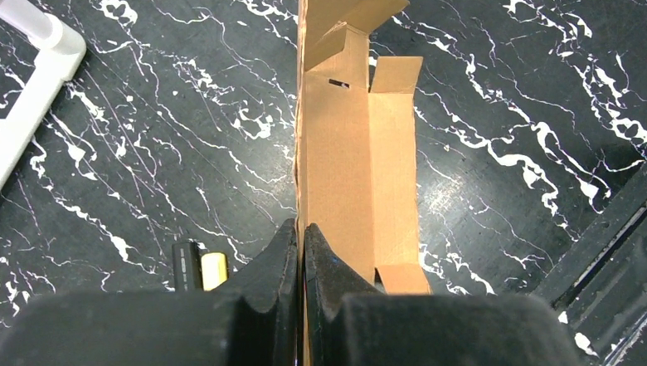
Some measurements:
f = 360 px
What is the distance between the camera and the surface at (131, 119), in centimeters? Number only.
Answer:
36.7
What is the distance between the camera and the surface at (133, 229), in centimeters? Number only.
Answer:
36.1
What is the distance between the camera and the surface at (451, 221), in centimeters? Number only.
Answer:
37.3
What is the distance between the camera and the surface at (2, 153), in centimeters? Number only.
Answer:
33.9
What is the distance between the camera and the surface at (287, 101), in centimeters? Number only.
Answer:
37.4
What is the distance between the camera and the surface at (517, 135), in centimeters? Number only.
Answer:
38.0
